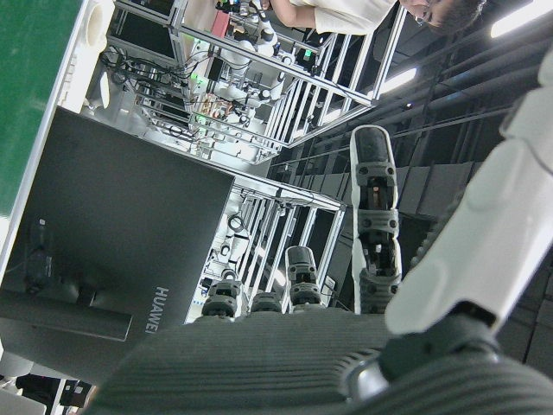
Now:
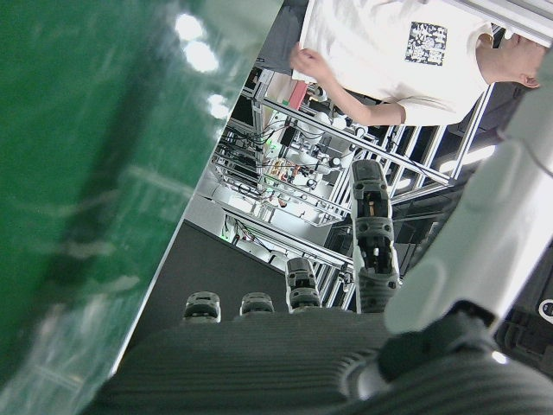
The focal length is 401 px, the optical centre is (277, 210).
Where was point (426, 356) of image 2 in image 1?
on the gripper
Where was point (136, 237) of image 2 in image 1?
[11, 41]
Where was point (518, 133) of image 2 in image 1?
on the gripper
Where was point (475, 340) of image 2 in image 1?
on the gripper
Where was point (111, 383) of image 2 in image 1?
on the gripper
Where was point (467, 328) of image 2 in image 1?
on the gripper
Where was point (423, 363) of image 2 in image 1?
on the gripper
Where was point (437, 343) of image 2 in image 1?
on the gripper
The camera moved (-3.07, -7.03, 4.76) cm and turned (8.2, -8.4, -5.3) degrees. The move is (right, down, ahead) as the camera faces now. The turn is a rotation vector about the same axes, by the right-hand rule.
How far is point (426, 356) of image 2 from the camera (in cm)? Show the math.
In image 1: it moves with the camera, so can't triangulate
Depth by eye ~ 6.8 cm
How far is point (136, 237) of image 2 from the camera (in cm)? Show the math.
In image 1: (11, 41)
Lens distortion: small
With the camera's turn undone = (11, 41) rotated by (-8.2, 8.4, 5.3) degrees = (111, 97)
Disparity in y = 97 - 237 = -140 px
Pixels from centre = 97 - 210 = -113 px
Depth = (focal length * move down - pixels from centre * move ahead) / disparity = (401 * (-7.03) - (-113) * 4.76) / (-140) = (-2819.03 - (-537.88)) / (-140) = -2281.15 / (-140) = 16.3 cm
